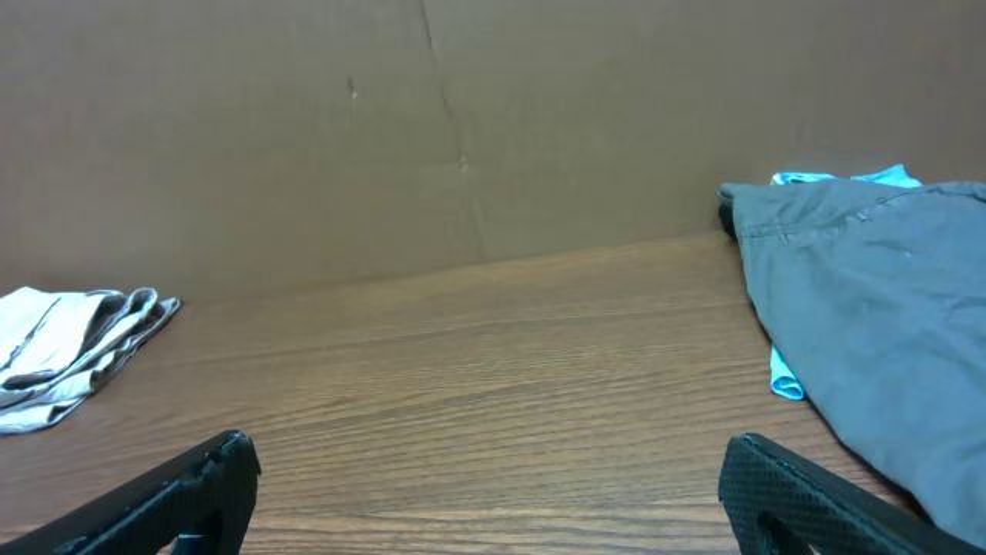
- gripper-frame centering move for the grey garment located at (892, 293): 28 centimetres to the right, 8 centimetres down
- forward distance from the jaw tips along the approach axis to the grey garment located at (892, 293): 24 centimetres
